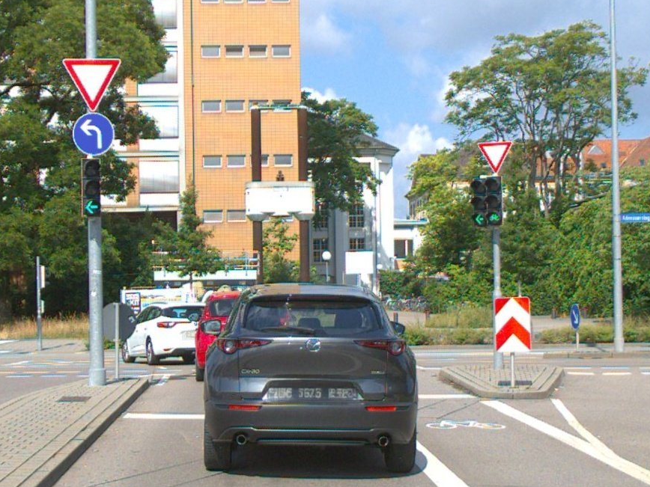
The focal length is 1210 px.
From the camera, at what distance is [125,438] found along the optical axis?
12105mm

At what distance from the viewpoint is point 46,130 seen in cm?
5561

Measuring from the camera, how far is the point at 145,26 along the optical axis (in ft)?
214

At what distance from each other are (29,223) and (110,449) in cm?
4613

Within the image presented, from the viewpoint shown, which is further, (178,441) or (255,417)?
(178,441)

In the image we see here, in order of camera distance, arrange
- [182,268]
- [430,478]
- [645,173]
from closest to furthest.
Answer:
[430,478], [182,268], [645,173]

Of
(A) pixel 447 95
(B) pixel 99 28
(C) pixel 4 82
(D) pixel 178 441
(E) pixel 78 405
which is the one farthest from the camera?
(A) pixel 447 95

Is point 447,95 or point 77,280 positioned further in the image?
point 447,95

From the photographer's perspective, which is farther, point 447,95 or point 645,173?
point 447,95

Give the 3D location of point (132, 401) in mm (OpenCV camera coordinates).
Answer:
(-2495, 1953, 15541)

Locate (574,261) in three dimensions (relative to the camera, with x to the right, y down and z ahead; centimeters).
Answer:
(1331, 92, 6517)

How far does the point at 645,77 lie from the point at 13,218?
39.3 metres

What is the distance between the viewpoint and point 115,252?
5741 cm

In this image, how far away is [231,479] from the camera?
9.29 metres

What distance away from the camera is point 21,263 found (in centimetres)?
5539

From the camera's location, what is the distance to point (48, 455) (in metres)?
9.94

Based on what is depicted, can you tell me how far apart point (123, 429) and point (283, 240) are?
59.1m

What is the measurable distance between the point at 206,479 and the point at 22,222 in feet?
154

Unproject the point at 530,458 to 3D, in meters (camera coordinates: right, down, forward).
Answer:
(1.86, 1.87, 11.02)

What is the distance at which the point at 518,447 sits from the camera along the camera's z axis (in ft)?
38.4

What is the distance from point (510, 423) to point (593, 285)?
158 ft

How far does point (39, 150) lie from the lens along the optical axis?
56923 mm

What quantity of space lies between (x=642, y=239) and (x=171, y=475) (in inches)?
1659
